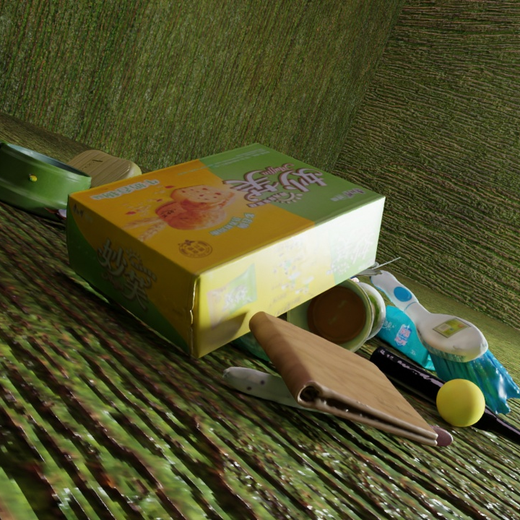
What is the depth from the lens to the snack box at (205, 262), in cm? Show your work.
Opposite edges: (88, 283), (384, 198)
True span parallel to the image plane ≈ 24.9 cm
Span in the image = √((384 - 88)² + (283 - 198)²) = 308 px
Focal length ≈ 660 px
Depth = focal length · true span / span in the image = 660 · 24.9 / 308 = 53.4 cm
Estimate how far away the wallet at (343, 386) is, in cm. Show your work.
Opposite edges: (251, 317), (435, 444)
True span parallel to the image plane ≈ 15.0 cm
Span in the image = √((435 - 251)² + (444 - 317)²) = 224 px
Depth = focal length · true span / span in the image = 660 · 15.0 / 224 = 44.2 cm
